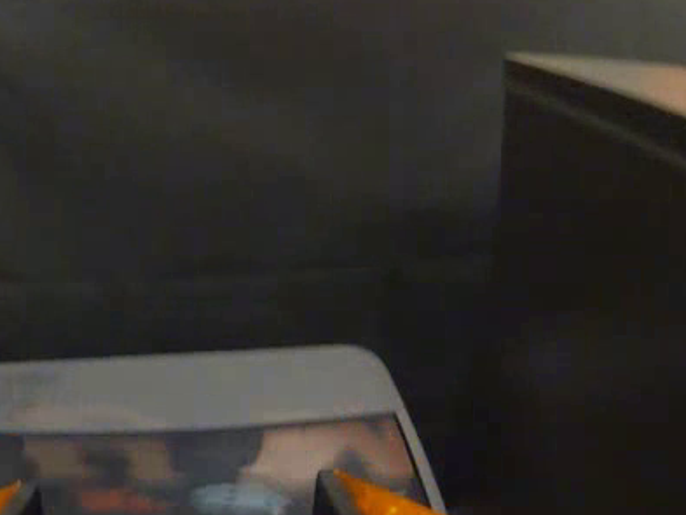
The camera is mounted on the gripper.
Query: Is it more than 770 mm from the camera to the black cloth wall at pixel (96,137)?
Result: Nope
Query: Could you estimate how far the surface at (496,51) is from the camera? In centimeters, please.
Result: 56.8 cm
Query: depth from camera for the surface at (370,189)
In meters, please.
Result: 0.620 m
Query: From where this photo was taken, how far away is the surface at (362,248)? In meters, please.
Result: 0.652 m
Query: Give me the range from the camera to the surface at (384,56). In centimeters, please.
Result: 55.7 cm
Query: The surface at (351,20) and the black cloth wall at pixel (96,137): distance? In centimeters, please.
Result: 30.2 cm
